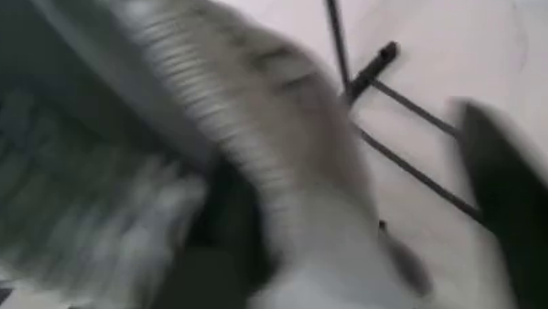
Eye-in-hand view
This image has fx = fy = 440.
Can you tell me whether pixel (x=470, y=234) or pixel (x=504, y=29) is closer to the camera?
pixel (x=470, y=234)
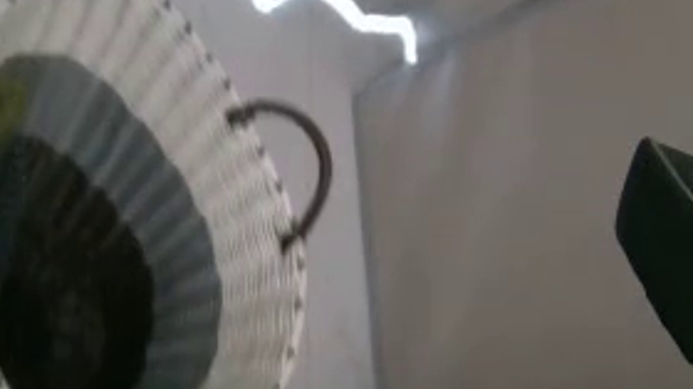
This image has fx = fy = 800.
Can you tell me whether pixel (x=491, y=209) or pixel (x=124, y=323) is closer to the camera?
pixel (x=124, y=323)
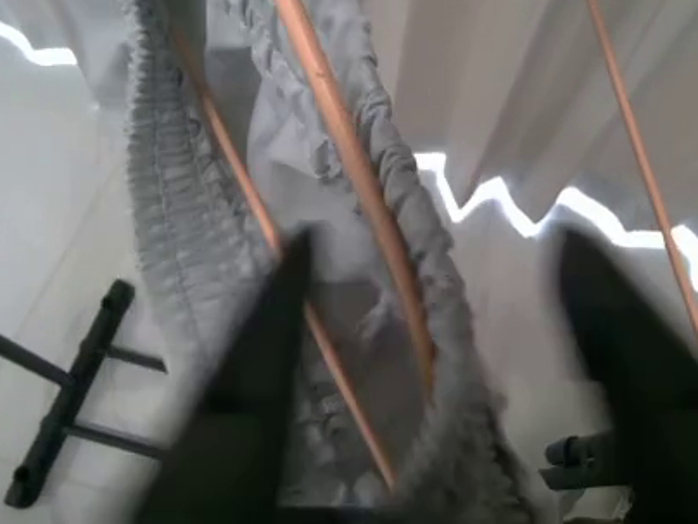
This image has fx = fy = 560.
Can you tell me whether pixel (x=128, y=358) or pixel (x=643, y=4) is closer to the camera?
pixel (x=643, y=4)
